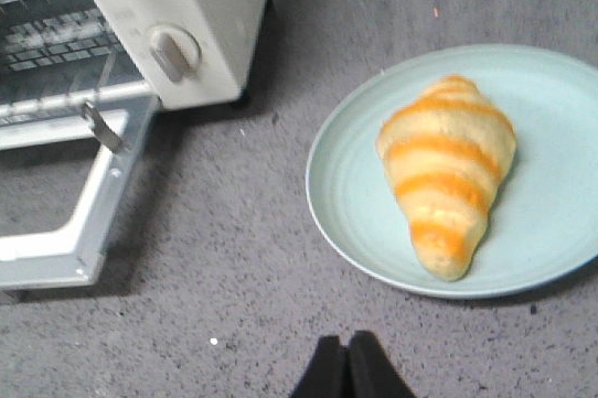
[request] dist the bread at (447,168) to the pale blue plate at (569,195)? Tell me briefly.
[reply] Just about 7.6 centimetres.
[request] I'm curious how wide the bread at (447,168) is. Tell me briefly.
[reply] Around 7.7 centimetres, I'd say.
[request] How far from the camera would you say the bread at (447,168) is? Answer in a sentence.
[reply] The bread at (447,168) sits about 30.0 centimetres away.
